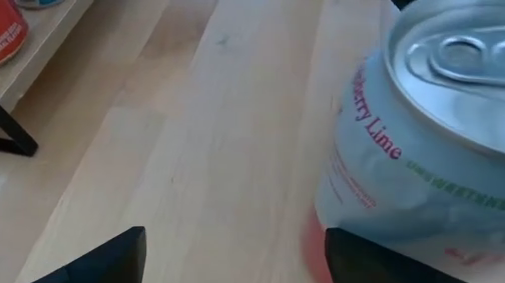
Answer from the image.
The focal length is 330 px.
Tool tip up/down in camera frame to the silver lid near x=453, y=49	up
the silver lid near x=453, y=49 offset left or right	right by 5.4 cm
